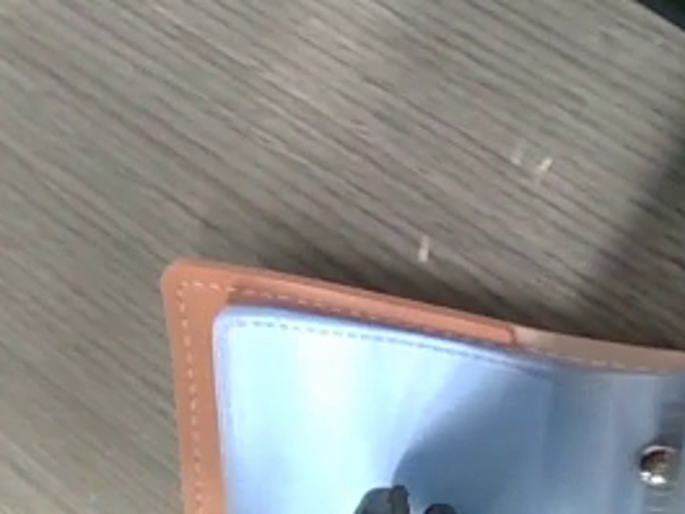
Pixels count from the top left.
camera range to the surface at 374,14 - 14.6 centimeters
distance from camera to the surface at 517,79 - 13.6 centimeters
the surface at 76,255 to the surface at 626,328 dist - 10.6 centimeters
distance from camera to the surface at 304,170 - 16.0 centimeters
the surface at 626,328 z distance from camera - 13.5 centimeters
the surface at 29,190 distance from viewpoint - 19.7 centimeters
